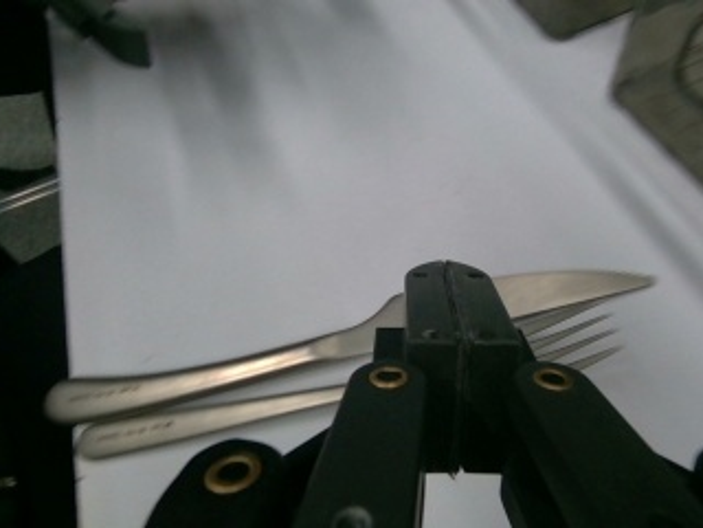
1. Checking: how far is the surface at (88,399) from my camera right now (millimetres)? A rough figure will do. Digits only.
190
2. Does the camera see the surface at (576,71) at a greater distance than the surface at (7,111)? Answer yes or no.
No
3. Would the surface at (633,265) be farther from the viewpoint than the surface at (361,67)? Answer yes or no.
No
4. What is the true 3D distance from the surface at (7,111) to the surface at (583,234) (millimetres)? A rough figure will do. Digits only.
1722
